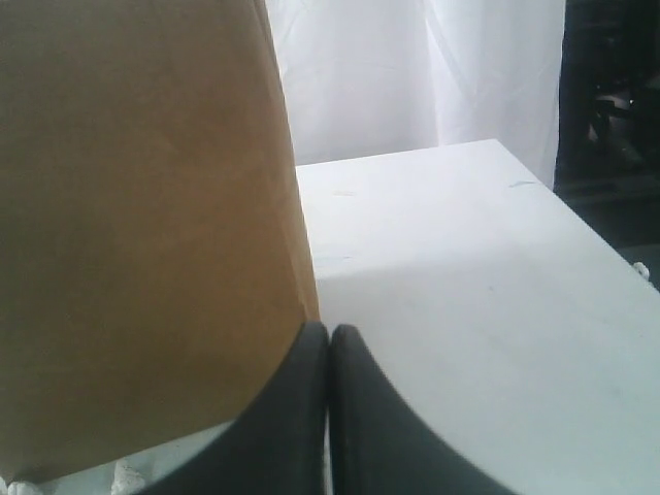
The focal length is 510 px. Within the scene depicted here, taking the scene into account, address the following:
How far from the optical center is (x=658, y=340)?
14.29 inches

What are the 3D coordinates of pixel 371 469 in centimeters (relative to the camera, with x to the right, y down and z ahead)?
(0.5, 3.0, 6.3)

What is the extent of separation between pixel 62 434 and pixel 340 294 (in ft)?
0.783

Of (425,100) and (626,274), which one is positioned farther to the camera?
(425,100)

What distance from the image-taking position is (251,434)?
71 millimetres

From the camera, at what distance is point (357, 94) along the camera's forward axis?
77.0 cm

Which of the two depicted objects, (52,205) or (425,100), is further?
(425,100)

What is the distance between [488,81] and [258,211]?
598mm

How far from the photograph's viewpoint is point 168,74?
0.233 meters

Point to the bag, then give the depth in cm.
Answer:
(134, 206), 25.1 cm

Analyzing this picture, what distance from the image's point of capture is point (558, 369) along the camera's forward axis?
353 mm

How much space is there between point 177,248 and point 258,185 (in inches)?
2.13

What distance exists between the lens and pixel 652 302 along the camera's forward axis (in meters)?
0.399

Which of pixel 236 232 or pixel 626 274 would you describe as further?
pixel 626 274

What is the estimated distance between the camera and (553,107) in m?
0.790

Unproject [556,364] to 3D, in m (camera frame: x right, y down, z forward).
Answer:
(0.158, 0.096, 0.357)

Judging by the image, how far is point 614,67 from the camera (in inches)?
63.53

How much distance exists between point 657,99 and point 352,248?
158.4 cm
